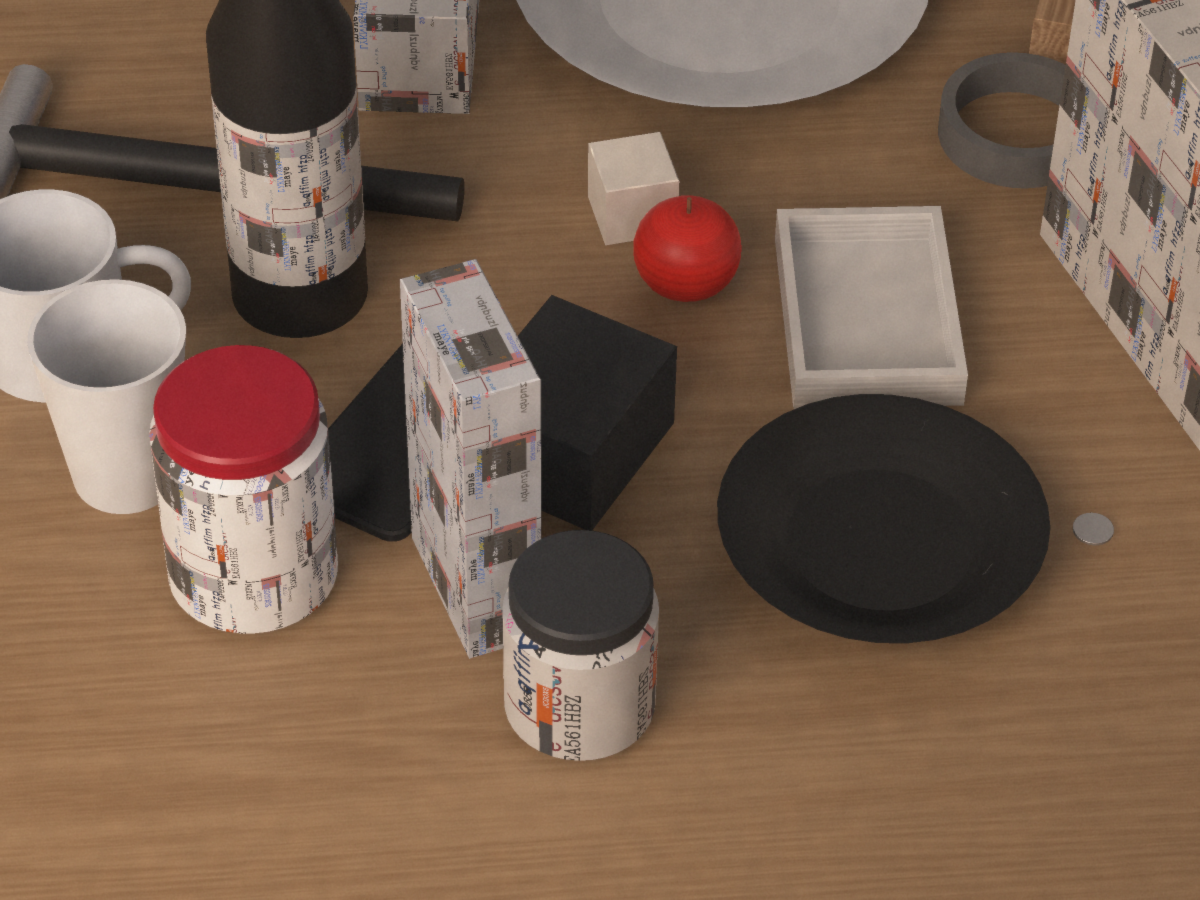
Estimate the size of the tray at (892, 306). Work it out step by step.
Actual size ~ 9.5 cm
Edges: (782, 308), (956, 305)
Size in pixels = sqrt((956 - 782)**2 + (308 - 305)**2) = 174 px
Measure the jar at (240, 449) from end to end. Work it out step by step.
Actual size ~ 14.7 cm
Edges: (229, 346), (260, 631)
Size in pixels = sqrt((260 - 229)**2 + (631 - 346)**2) = 287 px
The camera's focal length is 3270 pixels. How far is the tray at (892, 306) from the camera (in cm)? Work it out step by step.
Depth = focal length * actual size / size in pixels = 3270 * 9.5 / 174 = 178.5 cm
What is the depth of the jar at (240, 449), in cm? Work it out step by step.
Depth = focal length * actual size / size in pixels = 3270 * 14.7 / 287 = 167.5 cm
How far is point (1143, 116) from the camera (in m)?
1.697
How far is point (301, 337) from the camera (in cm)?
179.7
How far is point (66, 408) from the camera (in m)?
1.642
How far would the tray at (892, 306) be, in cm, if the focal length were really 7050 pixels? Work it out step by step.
Depth = focal length * actual size / size in pixels = 7050 * 9.5 / 174 = 384.9 cm
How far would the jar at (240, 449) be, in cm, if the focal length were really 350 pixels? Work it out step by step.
Depth = focal length * actual size / size in pixels = 350 * 14.7 / 287 = 17.9 cm
